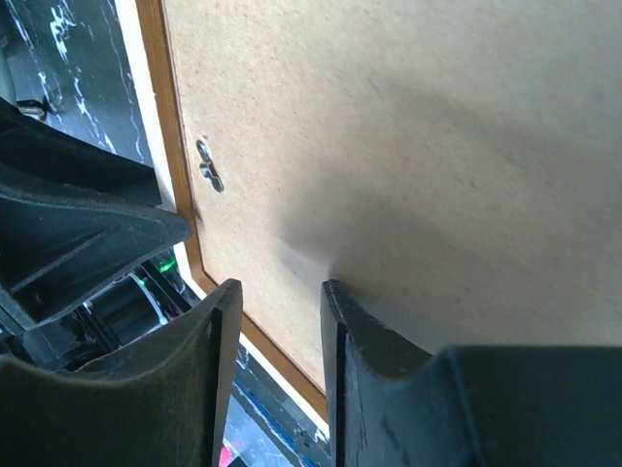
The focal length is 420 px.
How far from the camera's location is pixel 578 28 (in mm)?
65

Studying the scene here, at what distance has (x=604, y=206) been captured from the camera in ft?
0.250

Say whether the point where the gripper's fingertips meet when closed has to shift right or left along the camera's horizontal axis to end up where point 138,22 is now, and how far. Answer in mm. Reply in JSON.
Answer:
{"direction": "left", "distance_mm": 46}

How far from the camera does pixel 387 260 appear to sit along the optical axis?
12.4 centimetres

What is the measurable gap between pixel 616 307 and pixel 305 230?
0.295ft

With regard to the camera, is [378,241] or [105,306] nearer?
[378,241]

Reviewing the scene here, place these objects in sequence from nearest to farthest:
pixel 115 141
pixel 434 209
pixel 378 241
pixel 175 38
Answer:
1. pixel 434 209
2. pixel 378 241
3. pixel 175 38
4. pixel 115 141

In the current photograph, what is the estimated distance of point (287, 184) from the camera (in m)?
0.141

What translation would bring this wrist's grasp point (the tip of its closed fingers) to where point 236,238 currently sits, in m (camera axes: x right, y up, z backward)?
(-0.023, 0.017, -0.045)

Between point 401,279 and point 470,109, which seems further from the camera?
point 401,279

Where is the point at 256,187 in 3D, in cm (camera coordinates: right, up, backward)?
(-2.1, 1.7, -15.7)

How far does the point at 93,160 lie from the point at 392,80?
165mm

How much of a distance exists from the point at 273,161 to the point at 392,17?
0.065 m

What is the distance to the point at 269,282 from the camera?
0.627 ft

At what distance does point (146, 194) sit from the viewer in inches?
8.77

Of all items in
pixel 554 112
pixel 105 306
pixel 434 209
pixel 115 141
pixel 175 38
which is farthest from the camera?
pixel 105 306

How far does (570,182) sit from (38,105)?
0.463 m

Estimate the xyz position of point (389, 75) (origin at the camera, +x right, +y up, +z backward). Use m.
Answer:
(0.017, 0.034, -0.092)

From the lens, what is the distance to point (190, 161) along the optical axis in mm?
186

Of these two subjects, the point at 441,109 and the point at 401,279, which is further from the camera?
the point at 401,279

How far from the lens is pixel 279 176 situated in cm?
14.2

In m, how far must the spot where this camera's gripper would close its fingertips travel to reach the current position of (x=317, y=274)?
0.017

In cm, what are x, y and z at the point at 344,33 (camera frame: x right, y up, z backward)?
(0.7, 4.5, -9.5)

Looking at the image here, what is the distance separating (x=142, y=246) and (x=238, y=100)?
96mm

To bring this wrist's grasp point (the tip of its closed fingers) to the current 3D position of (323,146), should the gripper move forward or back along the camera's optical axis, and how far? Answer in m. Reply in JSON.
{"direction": "back", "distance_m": 0.030}

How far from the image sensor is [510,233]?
0.091 meters
